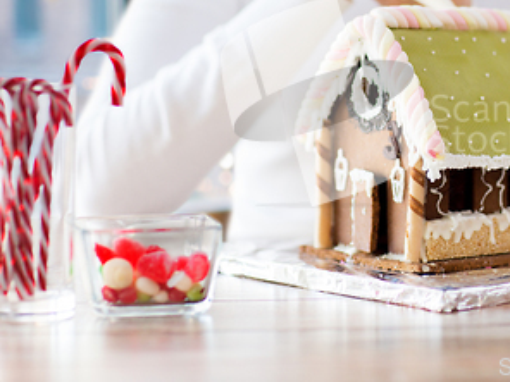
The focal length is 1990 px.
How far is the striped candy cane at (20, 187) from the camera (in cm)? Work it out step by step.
Edges: (18, 78), (18, 294)
True span ~ 13.7 cm
Apparent span = 294 - 78 = 216 px
Depth = focal length * true span / apparent span = 1990 * 13.7 / 216 = 126.2 cm
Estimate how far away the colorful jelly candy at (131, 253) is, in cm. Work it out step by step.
Edges: (115, 241), (140, 256)
True span ~ 1.9 cm
Apparent span = sqrt((140 - 115)**2 + (256 - 241)**2) = 29 px
Depth = focal length * true span / apparent span = 1990 * 1.9 / 29 = 130.4 cm
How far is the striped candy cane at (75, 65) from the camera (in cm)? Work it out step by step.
Edges: (111, 42), (111, 104)
True span ~ 4.1 cm
Apparent span = 104 - 42 = 62 px
Depth = focal length * true span / apparent span = 1990 * 4.1 / 62 = 131.6 cm
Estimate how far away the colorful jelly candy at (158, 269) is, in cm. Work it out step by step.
Edges: (139, 257), (172, 274)
True span ~ 2.3 cm
Apparent span = sqrt((172 - 139)**2 + (274 - 257)**2) = 37 px
Depth = focal length * true span / apparent span = 1990 * 2.3 / 37 = 123.7 cm
